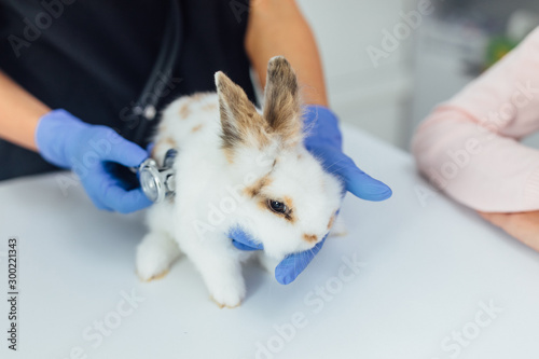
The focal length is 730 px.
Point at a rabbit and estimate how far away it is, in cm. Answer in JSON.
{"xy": [237, 183], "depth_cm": 62.1}
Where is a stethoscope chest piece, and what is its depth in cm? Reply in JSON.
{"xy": [157, 177], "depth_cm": 64.6}
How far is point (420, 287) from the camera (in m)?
0.66
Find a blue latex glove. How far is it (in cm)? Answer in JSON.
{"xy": [333, 164], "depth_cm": 66.7}
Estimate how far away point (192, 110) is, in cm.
71.0
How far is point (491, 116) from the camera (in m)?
0.78
